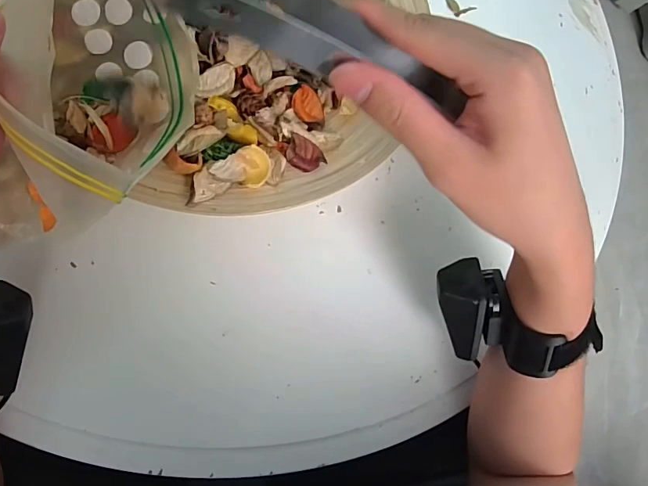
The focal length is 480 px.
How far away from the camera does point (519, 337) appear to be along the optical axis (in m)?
0.256

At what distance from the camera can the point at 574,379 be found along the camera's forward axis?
27.0 cm

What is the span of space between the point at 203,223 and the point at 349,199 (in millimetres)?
104

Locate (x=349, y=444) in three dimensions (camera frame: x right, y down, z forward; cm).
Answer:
(2.2, 14.4, 32.7)

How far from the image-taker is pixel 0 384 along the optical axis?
212 millimetres

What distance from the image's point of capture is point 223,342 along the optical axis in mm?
300

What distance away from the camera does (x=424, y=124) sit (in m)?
0.189

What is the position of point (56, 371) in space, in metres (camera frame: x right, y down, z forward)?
(-0.167, 0.079, 0.261)

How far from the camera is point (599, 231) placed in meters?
0.430

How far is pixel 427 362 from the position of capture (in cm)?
34.9

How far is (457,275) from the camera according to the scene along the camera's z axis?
272mm

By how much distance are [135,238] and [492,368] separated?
251 millimetres

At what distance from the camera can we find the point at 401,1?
1.071 feet

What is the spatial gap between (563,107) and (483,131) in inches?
12.29

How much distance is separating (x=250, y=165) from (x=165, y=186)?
0.163 ft

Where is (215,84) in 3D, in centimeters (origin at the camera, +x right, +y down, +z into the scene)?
(-6.1, -9.6, 27.1)

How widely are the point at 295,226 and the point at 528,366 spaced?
175mm
